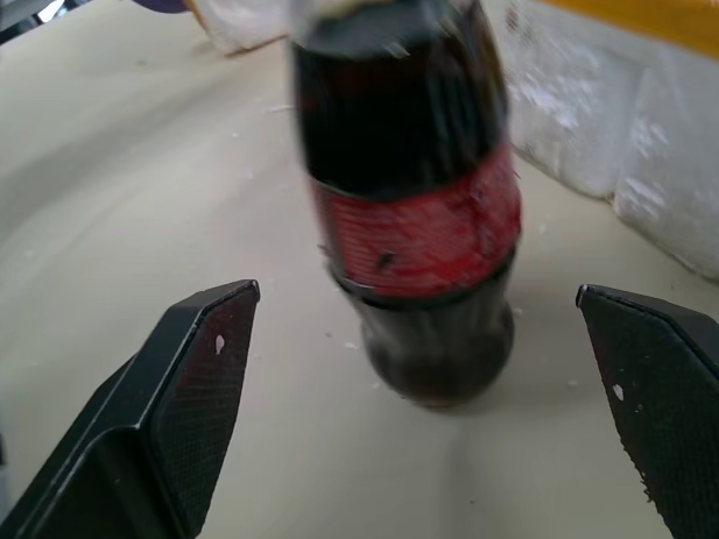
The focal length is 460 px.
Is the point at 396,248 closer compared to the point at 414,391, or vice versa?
the point at 396,248

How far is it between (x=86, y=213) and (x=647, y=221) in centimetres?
32.4

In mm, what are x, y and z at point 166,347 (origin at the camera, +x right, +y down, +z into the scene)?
(-29, 12, 68)

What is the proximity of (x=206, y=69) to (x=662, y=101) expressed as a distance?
0.367m

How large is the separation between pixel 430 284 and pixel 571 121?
0.122 meters

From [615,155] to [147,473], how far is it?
0.630ft

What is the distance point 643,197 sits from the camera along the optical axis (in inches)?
7.08

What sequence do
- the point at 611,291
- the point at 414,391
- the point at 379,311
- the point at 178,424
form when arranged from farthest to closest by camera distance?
the point at 414,391 > the point at 379,311 > the point at 611,291 > the point at 178,424

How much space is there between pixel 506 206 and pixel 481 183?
1.4 cm

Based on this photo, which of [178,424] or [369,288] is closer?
[178,424]

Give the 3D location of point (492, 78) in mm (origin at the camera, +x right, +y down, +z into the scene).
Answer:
(29, -42, 100)

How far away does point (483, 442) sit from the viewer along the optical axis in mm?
158

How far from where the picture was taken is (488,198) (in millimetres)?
109

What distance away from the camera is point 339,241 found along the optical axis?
115 mm

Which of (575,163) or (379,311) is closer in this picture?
(379,311)

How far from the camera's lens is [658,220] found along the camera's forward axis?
0.179m

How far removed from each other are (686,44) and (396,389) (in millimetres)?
141

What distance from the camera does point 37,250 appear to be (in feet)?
0.966

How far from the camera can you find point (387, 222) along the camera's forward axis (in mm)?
105

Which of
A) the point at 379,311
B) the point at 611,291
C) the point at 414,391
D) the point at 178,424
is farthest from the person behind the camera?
the point at 414,391

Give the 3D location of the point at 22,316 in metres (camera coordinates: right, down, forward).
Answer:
(-0.195, 0.027, 0.259)

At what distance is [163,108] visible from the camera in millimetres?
376

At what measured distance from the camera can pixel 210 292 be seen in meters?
0.090
